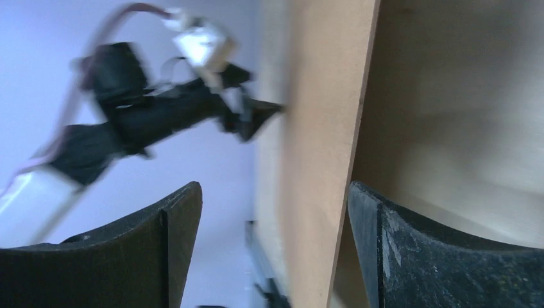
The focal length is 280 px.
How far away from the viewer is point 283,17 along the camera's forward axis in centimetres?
41.6

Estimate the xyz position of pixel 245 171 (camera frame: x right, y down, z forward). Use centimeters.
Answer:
(-7.4, 2.8, 65.3)

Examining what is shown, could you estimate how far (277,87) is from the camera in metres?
0.45

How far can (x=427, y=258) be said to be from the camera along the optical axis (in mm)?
71

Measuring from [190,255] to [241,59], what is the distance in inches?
20.50

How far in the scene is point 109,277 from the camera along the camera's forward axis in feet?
0.22

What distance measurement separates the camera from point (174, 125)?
35.1cm

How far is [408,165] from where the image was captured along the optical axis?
19.7cm

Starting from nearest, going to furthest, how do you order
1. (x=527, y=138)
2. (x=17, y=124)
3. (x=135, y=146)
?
(x=527, y=138) → (x=135, y=146) → (x=17, y=124)

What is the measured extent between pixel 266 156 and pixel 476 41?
0.44m

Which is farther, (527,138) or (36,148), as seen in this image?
(36,148)

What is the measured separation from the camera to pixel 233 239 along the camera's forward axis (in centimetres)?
70.6

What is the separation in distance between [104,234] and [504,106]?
0.576ft

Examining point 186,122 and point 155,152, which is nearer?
point 186,122

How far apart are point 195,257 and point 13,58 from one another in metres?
0.53

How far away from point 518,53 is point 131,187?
64.0 cm

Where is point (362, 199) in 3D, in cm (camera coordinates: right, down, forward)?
(3.8, 1.8, 12.4)

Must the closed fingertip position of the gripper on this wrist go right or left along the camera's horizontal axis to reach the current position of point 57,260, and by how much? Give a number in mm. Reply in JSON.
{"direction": "left", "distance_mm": 39}

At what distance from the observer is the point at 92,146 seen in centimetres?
30.9

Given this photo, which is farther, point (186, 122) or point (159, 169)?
point (159, 169)

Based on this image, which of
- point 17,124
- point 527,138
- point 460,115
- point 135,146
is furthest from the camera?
point 17,124

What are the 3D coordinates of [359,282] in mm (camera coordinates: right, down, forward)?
(79, 118, 264)

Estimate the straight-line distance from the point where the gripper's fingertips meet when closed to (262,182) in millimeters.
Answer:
462

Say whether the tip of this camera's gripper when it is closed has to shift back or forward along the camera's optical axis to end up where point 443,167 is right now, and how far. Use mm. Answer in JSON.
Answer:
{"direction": "forward", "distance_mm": 19}

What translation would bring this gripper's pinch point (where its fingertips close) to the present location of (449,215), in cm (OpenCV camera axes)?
(10.6, 1.9, 1.7)

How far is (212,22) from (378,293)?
0.30 meters

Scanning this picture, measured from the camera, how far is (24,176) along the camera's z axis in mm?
295
